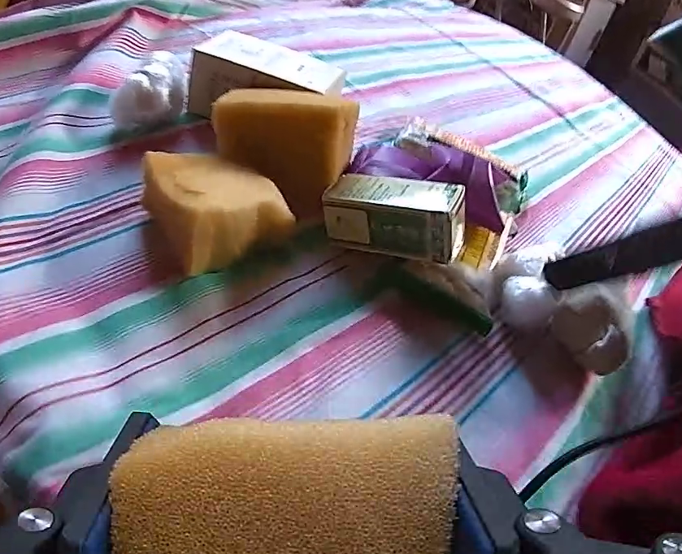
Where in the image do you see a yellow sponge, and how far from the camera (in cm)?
[284, 504], 8.3 cm

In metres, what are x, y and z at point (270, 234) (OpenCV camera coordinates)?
(-0.035, -0.021, 0.245)

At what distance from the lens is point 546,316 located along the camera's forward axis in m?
0.261

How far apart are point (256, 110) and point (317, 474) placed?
20.9 centimetres

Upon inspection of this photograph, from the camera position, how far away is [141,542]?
77 millimetres

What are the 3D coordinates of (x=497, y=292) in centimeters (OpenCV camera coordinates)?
(8.7, 0.8, 26.7)

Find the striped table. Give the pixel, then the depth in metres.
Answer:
(53, 207), 0.226 metres

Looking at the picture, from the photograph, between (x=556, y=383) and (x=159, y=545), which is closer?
(x=159, y=545)

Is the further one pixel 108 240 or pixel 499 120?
pixel 499 120

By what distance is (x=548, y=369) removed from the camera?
0.842ft

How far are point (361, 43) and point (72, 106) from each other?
31.7 centimetres

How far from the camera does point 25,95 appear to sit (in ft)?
0.943

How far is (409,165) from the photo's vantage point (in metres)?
0.295

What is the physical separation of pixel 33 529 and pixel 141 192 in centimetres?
22.1

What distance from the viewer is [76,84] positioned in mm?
289

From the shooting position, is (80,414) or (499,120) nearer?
(80,414)

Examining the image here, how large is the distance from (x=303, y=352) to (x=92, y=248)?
11.5cm

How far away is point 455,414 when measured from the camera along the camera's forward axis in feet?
0.728

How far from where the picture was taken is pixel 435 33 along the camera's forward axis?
58.3cm
